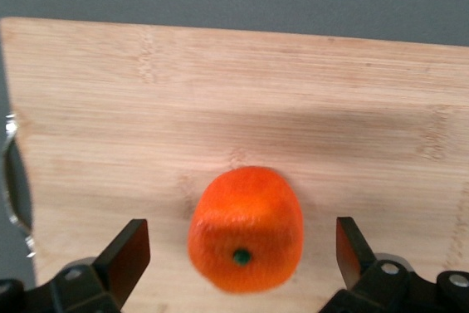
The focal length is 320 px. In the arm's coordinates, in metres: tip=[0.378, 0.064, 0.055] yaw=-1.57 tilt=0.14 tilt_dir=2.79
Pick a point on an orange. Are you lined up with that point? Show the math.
Orange: pixel (246, 230)
Going straight down, the gripper lands at: (243, 237)
Gap right in the picture ~ 0.001 m
Gap up in the picture ~ 0.004 m
Picture right, in the arm's axes = (cos(yaw), sin(yaw)) = (cos(-1.57), sin(-1.57)) = (0.001, -1.000)
Picture up, in the arm's axes = (-sin(yaw), cos(yaw)) = (1.000, 0.001)
Move = gap right * picture right + gap up * picture up = 0.001 * (0.001, -1.000) + 0.004 * (1.000, 0.001) = (0.004, -0.001) m
Goal = tip + move = (0.378, 0.064) + (0.004, -0.001) = (0.382, 0.063) m
Distance to move = sqrt(0.004**2 + (-0.001)**2) = 0.004 m
Lined up (within 0.02 m)? 0.004 < 0.02, so yes
